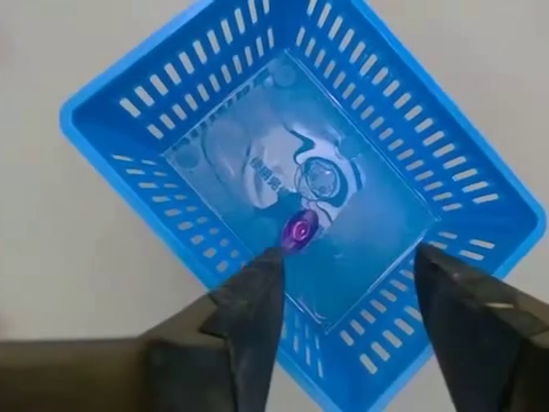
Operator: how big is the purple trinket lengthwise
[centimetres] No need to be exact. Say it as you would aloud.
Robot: Two centimetres.
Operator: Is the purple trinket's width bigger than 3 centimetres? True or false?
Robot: False.
